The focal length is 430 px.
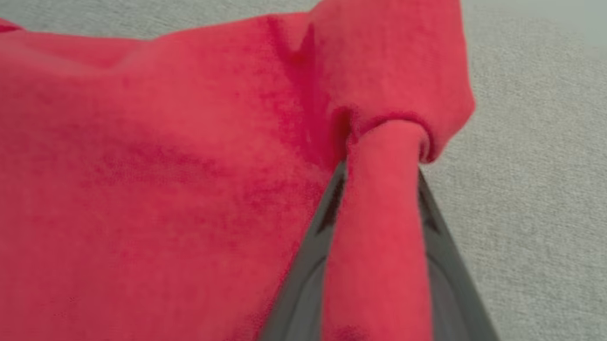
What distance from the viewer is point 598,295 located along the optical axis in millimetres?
182

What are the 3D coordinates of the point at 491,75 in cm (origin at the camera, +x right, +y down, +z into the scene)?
(11.9, -6.0, 25.6)

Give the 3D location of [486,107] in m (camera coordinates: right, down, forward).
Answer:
(0.106, -0.036, 0.235)

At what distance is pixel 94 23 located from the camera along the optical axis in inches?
8.32

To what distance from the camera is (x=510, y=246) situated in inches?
7.31

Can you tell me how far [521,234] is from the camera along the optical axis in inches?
7.50

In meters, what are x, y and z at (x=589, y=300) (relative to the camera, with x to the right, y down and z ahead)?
(0.126, 0.058, 0.179)

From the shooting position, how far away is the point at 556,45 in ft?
0.998

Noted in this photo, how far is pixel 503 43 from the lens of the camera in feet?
0.939

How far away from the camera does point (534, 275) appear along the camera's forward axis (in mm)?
180

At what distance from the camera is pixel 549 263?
0.185 metres

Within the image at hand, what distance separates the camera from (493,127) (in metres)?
0.227
